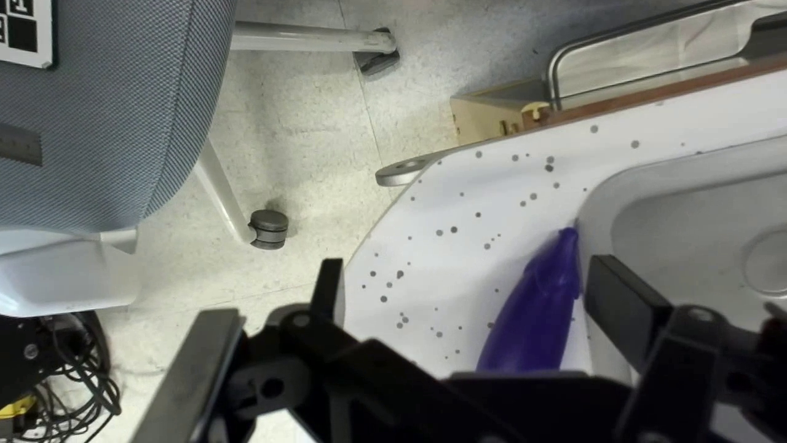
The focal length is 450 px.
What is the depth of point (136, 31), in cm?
29.7
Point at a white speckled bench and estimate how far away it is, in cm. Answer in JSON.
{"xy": [424, 258], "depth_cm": 21.0}
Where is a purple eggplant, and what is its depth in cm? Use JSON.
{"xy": [535, 307], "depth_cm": 17.9}
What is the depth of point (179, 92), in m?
0.321
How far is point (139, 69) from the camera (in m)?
0.308
